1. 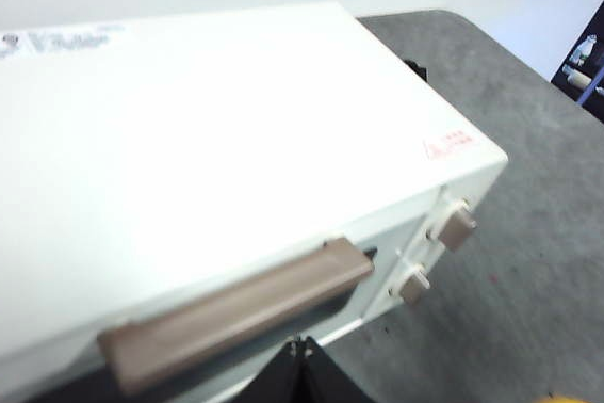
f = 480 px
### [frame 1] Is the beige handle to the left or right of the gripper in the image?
left

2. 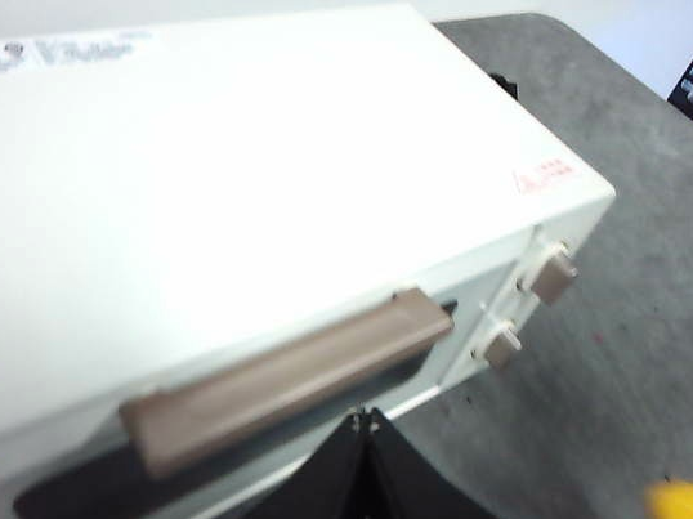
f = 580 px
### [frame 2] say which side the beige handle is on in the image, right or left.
left

